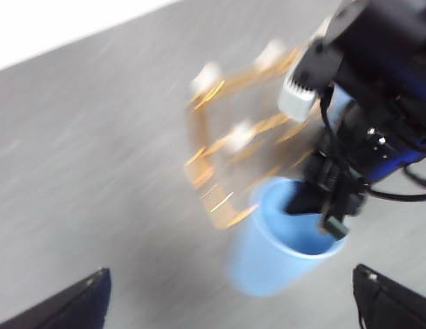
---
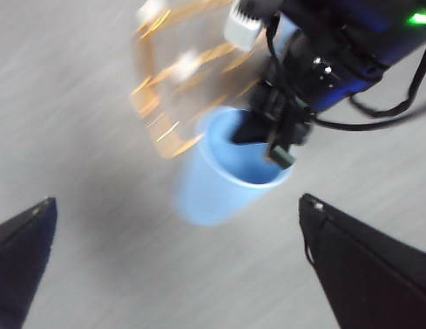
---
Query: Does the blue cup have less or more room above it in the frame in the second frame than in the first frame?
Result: Less.
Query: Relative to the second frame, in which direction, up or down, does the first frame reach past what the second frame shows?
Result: Up.
